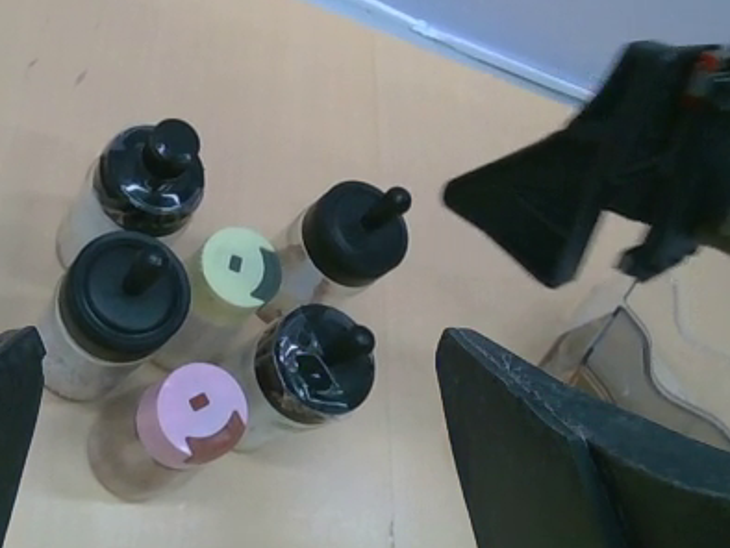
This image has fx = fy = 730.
To bring the tool in line with the pink cap located at (x=189, y=415), nudge it left.
Counting only the direction the gripper points, the pink cap located at (x=189, y=415) is ahead of the jaw tips by 77 millimetres.
